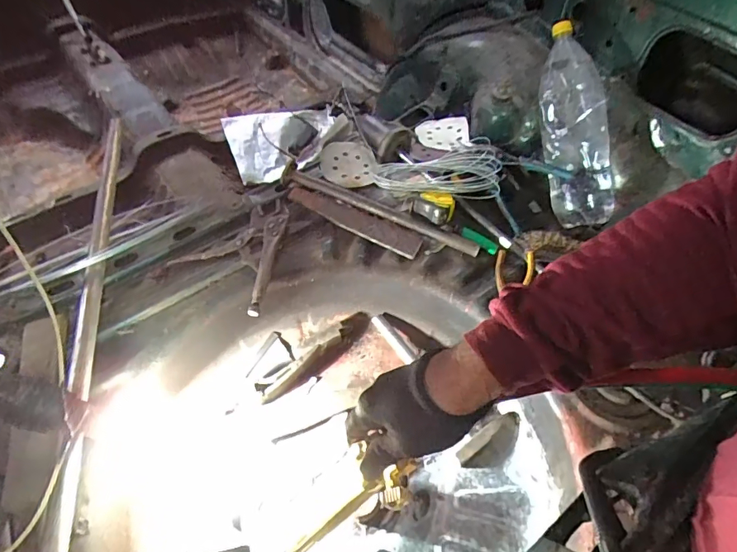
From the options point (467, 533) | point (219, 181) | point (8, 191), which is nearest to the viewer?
point (467, 533)

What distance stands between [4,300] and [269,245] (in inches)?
15.70

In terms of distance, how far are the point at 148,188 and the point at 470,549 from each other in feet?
4.002

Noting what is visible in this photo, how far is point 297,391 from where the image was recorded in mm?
778

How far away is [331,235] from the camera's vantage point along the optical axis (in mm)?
810

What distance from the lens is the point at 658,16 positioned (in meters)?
0.699

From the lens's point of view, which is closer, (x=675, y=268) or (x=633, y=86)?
(x=675, y=268)

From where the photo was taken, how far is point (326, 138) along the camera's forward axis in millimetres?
1431

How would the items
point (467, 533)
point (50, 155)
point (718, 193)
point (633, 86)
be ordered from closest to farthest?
point (718, 193) < point (467, 533) < point (633, 86) < point (50, 155)

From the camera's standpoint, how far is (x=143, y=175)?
1.323 m

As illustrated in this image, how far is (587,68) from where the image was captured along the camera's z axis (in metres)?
0.761

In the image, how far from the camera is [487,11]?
0.954m

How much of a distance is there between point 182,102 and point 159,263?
4.231ft

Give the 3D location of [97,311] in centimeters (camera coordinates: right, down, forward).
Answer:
(-40.5, 5.4, 68.5)

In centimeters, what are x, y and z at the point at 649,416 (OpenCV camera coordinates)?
(39.4, 19.7, 64.6)

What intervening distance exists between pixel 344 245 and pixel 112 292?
1.264 feet

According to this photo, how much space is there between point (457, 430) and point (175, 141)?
1238 millimetres

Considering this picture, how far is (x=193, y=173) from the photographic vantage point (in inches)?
49.44

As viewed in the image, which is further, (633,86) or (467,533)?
(633,86)

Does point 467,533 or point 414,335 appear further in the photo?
point 414,335

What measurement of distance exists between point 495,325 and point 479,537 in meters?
0.457

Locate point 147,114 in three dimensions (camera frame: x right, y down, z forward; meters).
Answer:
(-0.649, -0.474, 1.348)

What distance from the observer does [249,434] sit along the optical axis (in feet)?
2.403
